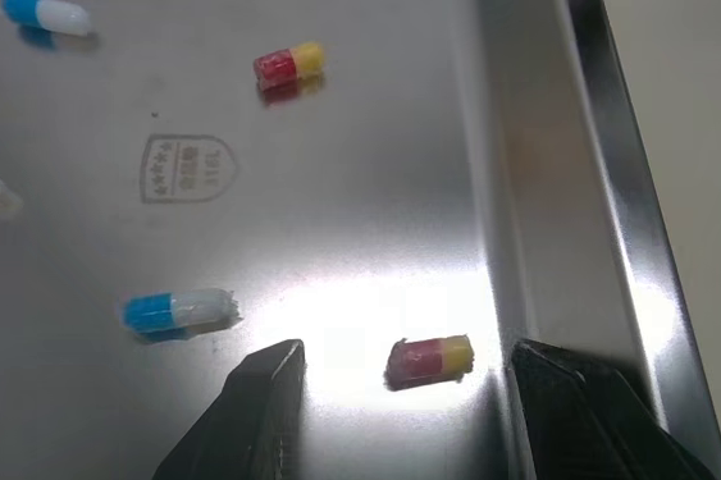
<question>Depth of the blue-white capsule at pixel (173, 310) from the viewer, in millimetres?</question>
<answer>approximately 100 millimetres</answer>
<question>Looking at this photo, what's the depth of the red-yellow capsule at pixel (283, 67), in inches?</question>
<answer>approximately 5 inches</answer>
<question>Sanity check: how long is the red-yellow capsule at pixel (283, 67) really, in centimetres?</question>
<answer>approximately 2 centimetres</answer>
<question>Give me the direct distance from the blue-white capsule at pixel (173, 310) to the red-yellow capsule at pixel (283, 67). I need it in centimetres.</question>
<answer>approximately 7 centimetres</answer>
